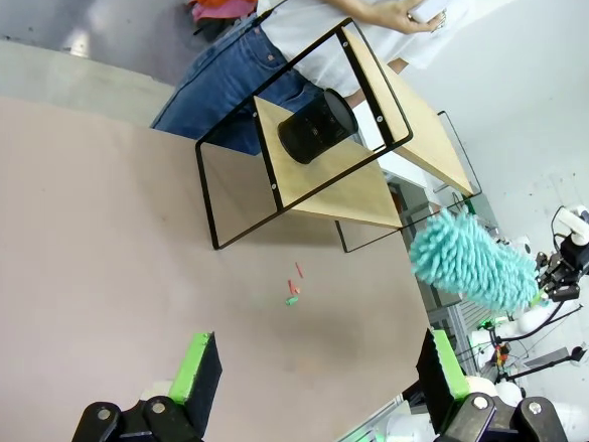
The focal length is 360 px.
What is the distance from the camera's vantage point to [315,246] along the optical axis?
85.4 centimetres

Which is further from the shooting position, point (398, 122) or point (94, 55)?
point (94, 55)

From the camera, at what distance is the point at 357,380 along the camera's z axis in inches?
29.33

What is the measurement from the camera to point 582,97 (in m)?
2.984

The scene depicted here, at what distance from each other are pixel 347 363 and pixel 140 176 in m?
0.567

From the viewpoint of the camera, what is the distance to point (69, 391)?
1.102 ft

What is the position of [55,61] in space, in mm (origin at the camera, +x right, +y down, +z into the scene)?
(-1174, -805, 1401)

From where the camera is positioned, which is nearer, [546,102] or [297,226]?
[297,226]

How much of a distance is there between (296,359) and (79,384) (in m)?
0.400

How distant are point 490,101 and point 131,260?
3647 millimetres

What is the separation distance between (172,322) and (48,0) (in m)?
2.154

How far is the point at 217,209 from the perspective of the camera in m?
0.669

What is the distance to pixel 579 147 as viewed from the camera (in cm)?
295.8

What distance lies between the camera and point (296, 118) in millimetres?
573

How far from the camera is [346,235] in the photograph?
0.978m

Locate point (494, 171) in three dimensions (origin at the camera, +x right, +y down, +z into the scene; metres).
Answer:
(2.164, -0.568, 3.514)

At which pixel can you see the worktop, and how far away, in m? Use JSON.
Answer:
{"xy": [98, 239], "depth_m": 0.462}

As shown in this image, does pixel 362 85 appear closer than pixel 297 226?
Yes
